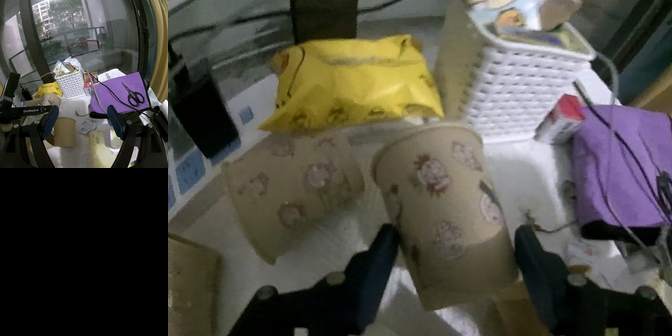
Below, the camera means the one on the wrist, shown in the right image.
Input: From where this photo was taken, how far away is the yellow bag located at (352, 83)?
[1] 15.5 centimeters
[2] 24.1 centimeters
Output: [1] 15.5 centimeters
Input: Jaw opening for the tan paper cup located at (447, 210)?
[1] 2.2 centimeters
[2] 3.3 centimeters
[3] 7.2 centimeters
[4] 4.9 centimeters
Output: [4] 4.9 centimeters
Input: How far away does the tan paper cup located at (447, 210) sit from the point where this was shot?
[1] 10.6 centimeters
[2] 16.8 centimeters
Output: [1] 10.6 centimeters
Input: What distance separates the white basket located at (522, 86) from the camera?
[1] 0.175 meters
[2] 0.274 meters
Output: [1] 0.175 meters
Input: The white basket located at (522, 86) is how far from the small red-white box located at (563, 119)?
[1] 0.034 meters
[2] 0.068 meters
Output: [2] 0.068 meters
